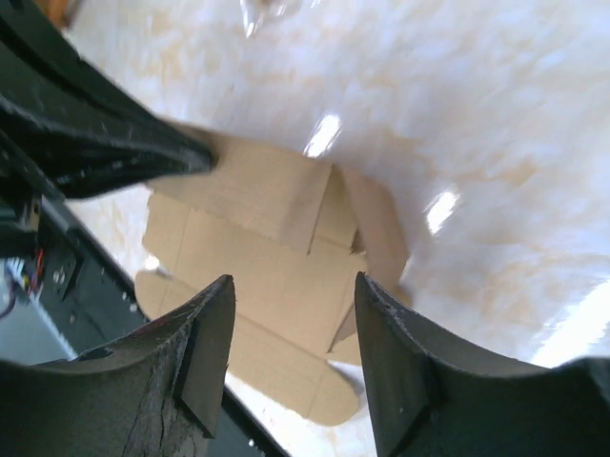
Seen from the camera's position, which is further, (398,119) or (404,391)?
(398,119)

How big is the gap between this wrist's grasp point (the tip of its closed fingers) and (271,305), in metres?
0.17

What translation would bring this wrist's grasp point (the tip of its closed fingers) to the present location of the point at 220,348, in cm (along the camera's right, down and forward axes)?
(-2.3, 1.7, -3.1)

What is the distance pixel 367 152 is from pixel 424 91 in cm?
5.5

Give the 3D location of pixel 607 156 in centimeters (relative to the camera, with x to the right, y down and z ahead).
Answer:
(16.7, -4.1, 20.4)

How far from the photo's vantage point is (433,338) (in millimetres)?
86

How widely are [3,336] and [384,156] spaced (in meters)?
0.59

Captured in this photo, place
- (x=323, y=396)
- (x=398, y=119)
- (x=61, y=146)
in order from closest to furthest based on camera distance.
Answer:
(x=61, y=146) → (x=398, y=119) → (x=323, y=396)

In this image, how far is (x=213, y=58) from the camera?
1.099ft

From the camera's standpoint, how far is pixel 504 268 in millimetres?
230

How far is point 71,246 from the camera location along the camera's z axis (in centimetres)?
44.0

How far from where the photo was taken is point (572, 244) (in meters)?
0.21

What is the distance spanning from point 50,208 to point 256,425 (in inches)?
14.43

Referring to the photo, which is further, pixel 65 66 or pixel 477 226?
pixel 477 226

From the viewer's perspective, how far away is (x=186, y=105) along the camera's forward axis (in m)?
0.35

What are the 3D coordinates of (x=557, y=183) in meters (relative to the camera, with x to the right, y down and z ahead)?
(0.147, -0.028, 0.215)

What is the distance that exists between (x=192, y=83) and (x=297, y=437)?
327 millimetres

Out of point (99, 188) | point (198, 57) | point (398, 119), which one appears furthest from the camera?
point (198, 57)

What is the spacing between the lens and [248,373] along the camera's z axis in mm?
323

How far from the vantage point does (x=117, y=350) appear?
2.95 inches

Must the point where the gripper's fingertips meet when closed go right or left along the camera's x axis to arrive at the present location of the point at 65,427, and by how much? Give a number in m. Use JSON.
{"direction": "left", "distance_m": 0.026}

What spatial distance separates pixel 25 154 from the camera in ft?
0.51

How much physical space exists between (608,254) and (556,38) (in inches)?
5.00

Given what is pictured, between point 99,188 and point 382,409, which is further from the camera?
point 99,188

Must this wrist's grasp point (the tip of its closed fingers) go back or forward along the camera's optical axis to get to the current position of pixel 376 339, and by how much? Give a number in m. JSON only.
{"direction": "back", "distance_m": 0.042}

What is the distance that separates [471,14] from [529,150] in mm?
95

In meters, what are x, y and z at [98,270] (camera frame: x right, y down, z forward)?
(-0.235, 0.045, 0.422)
